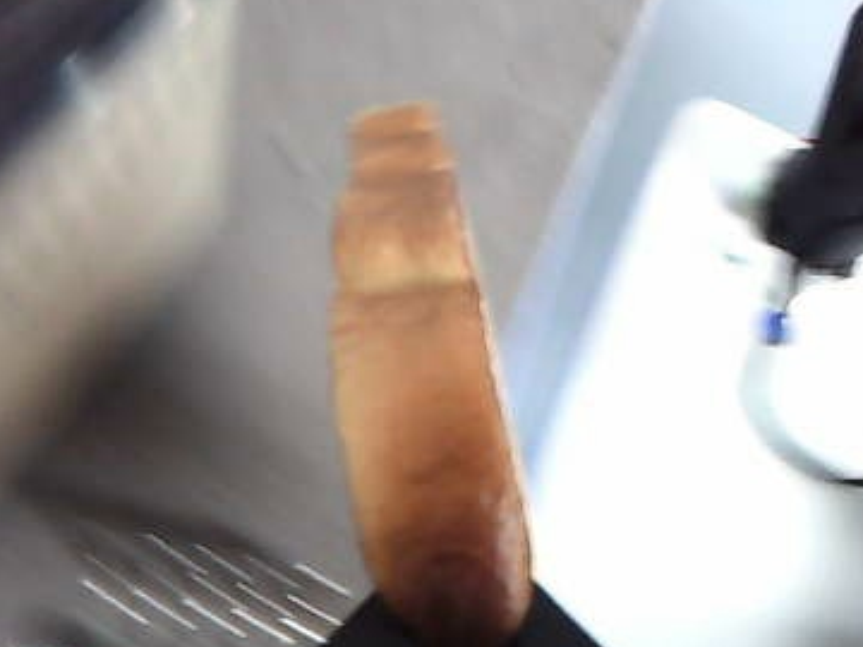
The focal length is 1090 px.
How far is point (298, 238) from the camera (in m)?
0.49
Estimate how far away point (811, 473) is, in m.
0.51
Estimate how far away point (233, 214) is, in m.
0.48
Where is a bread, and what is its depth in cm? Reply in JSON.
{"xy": [432, 470], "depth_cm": 10.4}
